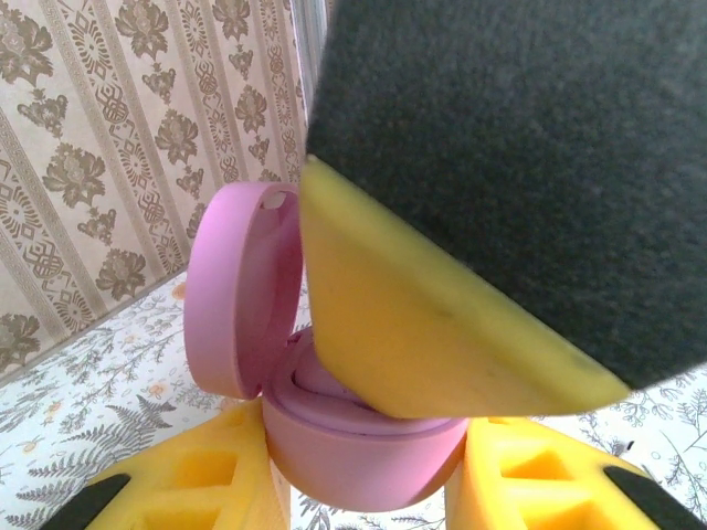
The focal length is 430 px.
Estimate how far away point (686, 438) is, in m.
0.338
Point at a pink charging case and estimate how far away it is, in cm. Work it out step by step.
Pixel: (365, 469)
Edge pixels: (201, 224), (408, 505)
Size in pixels = sqrt((408 - 201)^2 + (505 - 224)^2) = 349 px
Real size ≈ 5.5 cm
Distance = focal length * real size / size in pixels = 430 * 5.5 / 349 = 6.8 cm
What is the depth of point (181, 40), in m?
0.550
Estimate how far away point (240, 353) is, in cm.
7.8
